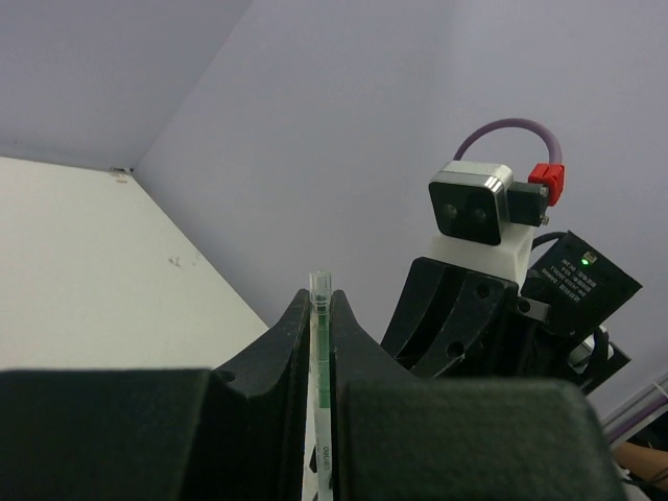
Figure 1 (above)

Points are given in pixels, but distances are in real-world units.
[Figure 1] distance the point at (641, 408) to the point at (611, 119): 47.3 cm
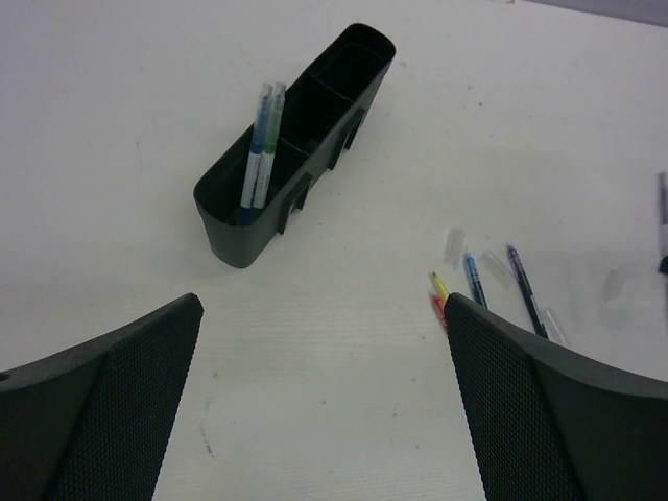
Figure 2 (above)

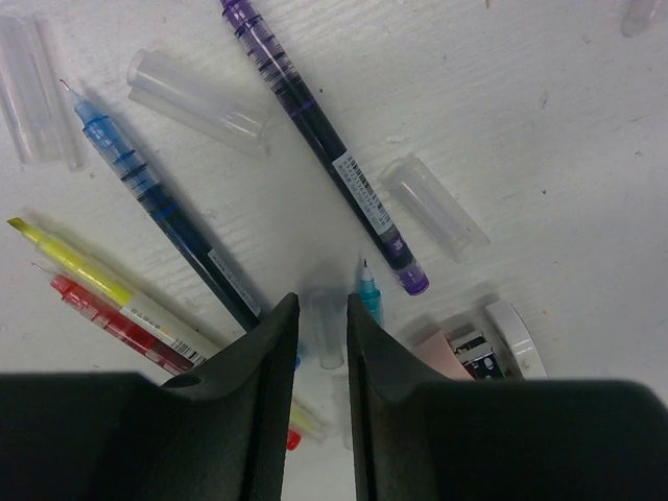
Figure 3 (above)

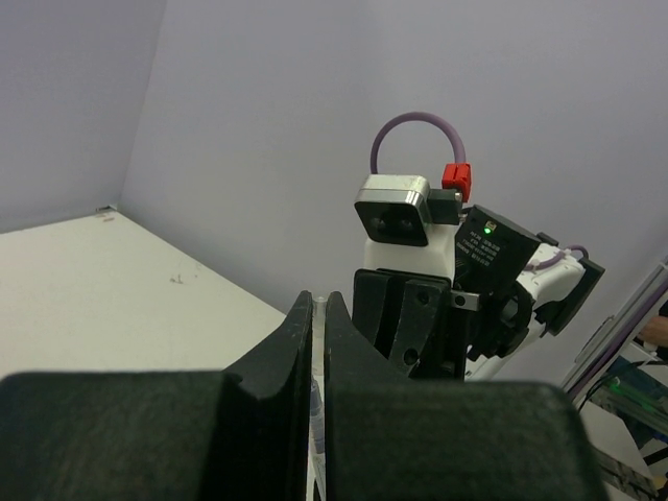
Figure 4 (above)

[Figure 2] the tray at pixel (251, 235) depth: 30.3 cm
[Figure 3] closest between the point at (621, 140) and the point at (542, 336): the point at (621, 140)
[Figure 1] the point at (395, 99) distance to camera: 76.3 cm
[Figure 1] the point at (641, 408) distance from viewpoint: 65.1 cm
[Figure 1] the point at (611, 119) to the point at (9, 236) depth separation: 13.3 cm
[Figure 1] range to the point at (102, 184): 77.6 cm
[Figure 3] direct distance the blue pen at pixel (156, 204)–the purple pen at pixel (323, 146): 5.8 cm
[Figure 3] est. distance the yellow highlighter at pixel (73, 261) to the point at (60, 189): 2.5 cm
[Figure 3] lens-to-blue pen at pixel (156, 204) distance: 13.2 cm
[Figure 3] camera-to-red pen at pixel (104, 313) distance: 14.7 cm
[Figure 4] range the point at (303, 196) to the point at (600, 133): 52.8 cm
